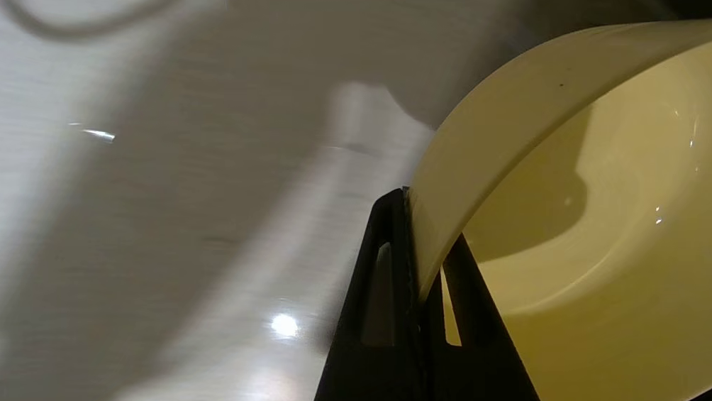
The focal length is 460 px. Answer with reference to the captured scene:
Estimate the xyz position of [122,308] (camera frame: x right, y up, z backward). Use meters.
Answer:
(-0.131, -0.061, -0.257)

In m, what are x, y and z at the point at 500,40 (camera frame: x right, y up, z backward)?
(0.085, 0.093, -0.275)

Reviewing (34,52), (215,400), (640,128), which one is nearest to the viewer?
(640,128)

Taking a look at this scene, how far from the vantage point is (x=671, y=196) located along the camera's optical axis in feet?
0.506

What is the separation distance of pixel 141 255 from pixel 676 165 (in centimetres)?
24.9

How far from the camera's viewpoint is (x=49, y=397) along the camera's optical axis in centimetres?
25.5

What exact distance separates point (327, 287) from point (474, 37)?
0.174 metres

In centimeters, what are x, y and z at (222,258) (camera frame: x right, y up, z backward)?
(-7.9, -3.5, -27.3)

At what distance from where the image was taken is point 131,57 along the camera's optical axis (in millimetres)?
222

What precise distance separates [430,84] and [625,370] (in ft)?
0.587

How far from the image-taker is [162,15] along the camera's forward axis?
8.69 inches

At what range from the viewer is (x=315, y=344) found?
0.311 meters

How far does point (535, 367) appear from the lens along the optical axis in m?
0.159

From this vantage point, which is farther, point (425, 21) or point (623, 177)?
point (425, 21)

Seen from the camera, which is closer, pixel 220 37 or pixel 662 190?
pixel 662 190

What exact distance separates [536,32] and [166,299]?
0.270 metres

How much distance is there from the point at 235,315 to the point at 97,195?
107mm

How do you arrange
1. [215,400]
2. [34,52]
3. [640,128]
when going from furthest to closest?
1. [215,400]
2. [34,52]
3. [640,128]

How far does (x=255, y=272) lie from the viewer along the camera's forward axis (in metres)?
0.282

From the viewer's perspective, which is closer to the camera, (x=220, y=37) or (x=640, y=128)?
(x=640, y=128)

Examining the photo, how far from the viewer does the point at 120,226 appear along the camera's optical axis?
24.5cm

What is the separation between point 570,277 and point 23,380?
0.281 metres

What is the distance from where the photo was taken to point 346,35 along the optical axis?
0.251m
